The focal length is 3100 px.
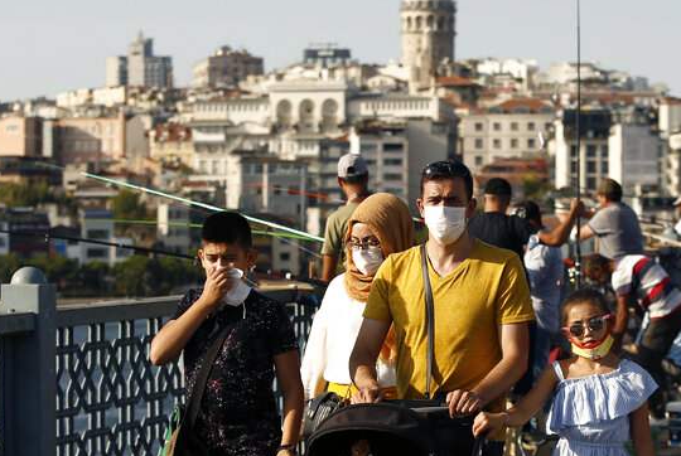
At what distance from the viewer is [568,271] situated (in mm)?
22867

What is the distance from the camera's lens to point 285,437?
1028 centimetres

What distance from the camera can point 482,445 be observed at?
9.59 metres

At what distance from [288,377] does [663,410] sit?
489 inches

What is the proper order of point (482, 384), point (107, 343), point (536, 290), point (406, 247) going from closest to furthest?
point (482, 384) < point (406, 247) < point (107, 343) < point (536, 290)

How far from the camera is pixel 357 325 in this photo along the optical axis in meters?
11.5

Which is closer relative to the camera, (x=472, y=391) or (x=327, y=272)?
(x=472, y=391)

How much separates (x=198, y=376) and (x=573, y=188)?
59.1 feet

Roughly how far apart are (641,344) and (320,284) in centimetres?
646

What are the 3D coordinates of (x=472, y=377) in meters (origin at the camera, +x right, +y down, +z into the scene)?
(0.43, 0.48, 10.00)

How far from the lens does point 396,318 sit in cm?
1024

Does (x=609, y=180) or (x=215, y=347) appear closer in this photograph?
(x=215, y=347)

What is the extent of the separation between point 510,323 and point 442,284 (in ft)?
0.89

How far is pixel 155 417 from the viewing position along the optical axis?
14.9 metres

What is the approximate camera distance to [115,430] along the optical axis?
561 inches

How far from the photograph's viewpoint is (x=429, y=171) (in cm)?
1018

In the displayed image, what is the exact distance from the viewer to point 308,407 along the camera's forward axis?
11284mm

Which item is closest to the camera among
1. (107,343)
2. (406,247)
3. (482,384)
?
(482,384)

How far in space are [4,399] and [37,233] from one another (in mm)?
1154

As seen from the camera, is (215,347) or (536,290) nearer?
(215,347)

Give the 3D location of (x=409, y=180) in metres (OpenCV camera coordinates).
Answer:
(0.48, -0.33, 21.62)

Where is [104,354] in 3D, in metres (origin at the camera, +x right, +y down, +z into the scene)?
(-1.07, 0.57, 14.05)

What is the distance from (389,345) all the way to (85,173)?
3120 mm
